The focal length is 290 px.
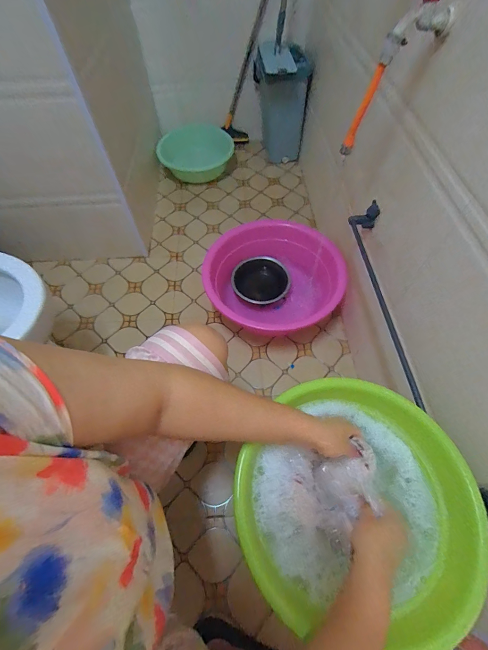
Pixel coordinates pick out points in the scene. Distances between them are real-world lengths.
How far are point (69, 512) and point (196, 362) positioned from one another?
0.24m

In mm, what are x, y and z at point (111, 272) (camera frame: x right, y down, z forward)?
(-512, -202, 1129)

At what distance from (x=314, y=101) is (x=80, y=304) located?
46.41 inches

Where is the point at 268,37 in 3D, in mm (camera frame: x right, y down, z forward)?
(88, -1042, 1056)

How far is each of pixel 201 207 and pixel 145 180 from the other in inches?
9.66

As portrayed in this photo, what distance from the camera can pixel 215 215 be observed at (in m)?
1.26

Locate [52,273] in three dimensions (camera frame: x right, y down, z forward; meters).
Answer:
(-0.731, -0.196, 1.114)

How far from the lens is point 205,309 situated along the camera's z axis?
41.15 inches

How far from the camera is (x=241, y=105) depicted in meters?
1.31

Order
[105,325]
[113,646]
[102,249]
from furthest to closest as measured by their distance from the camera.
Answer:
[102,249] > [105,325] > [113,646]

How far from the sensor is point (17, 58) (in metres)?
0.61

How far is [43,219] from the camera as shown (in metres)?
1.01

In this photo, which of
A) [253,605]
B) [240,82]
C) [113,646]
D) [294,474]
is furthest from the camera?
[240,82]

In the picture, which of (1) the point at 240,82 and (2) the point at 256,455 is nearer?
(2) the point at 256,455

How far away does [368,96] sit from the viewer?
530mm

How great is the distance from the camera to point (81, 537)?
243 millimetres

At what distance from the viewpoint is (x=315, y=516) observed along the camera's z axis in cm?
43.5

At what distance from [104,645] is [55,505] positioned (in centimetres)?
12.1

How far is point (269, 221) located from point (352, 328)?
47.4 cm

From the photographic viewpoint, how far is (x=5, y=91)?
69.1 cm

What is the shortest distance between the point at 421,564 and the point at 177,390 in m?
0.43

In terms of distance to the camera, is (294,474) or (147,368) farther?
(294,474)
